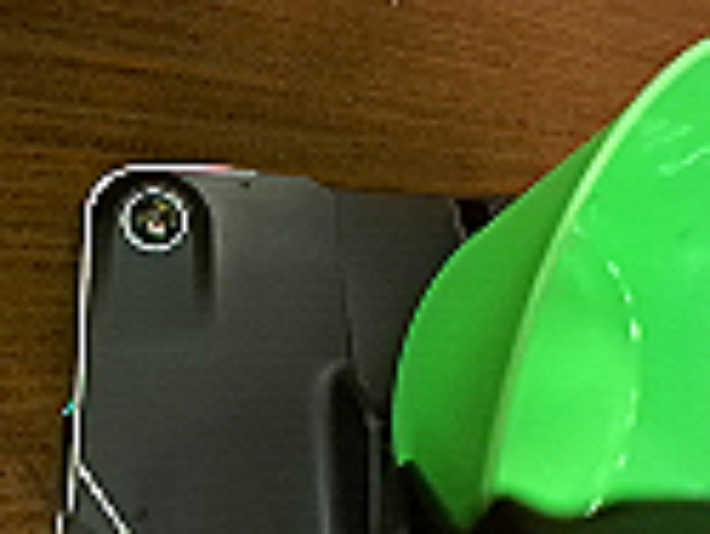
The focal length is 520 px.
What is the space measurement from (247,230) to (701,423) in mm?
383

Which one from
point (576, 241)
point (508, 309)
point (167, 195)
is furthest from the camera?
point (167, 195)

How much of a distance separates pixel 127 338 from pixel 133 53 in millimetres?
524

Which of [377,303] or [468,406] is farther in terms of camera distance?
[377,303]

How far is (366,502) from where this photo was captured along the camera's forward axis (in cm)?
42.6

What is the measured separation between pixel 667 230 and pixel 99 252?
1.322 ft

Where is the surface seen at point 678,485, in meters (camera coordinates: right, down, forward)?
(0.103, 0.070, 0.168)

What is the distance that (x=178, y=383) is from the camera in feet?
1.372

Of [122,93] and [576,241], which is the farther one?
[122,93]

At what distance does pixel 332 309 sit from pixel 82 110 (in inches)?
16.84

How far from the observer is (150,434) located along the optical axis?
15.81 inches

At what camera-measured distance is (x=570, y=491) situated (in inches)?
6.46

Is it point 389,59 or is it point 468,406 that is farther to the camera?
point 389,59

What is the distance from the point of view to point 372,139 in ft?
2.572

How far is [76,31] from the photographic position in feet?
2.099

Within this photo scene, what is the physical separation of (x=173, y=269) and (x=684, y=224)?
0.381 metres

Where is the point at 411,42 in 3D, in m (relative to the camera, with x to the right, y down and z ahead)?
(0.099, -0.397, 0.914)

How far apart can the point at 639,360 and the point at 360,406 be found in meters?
0.298

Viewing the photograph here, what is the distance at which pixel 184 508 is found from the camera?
0.396 metres

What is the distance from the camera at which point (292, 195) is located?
50.9cm

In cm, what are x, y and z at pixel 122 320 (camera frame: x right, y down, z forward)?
(-19.1, 4.4, 41.5)

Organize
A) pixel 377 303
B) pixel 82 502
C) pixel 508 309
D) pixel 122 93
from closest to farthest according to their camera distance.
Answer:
1. pixel 508 309
2. pixel 82 502
3. pixel 377 303
4. pixel 122 93

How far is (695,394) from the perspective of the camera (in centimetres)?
17.0
